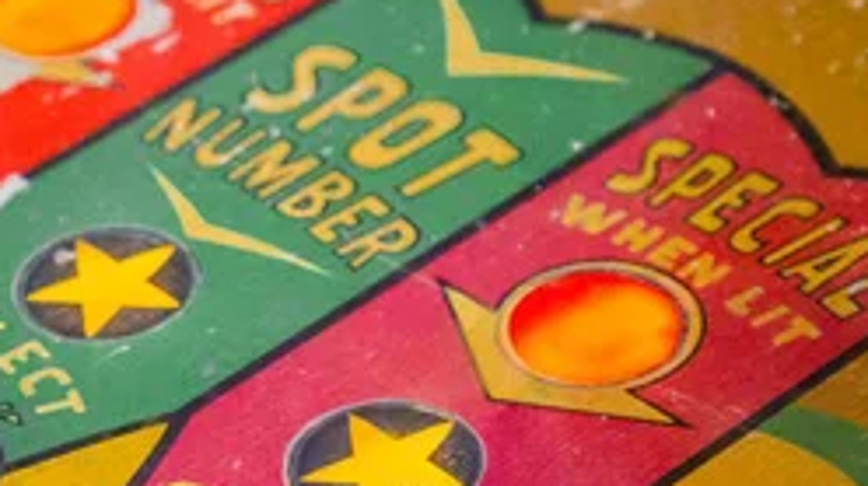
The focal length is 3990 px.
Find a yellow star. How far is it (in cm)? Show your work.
Pixel: (390, 466)
Opposite edges: (306, 477), (446, 442)
Apparent size = √((446 − 306)² + (477 − 442)²) = 144 px
True size ≈ 1.8 cm
Distance from the camera = focal length × true size / apparent size = 3990 × 1.8 / 144 = 49.9 cm
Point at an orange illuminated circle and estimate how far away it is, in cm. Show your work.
Pixel: (600, 326)
Opposite edges: (502, 326), (698, 323)
Apparent size = √((698 − 502)² + (326 − 323)²) = 196 px
True size ≈ 2.5 cm
Distance from the camera = focal length × true size / apparent size = 3990 × 2.5 / 196 = 50.9 cm
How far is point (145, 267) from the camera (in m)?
0.518
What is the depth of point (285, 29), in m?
0.550
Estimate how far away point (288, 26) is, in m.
0.550
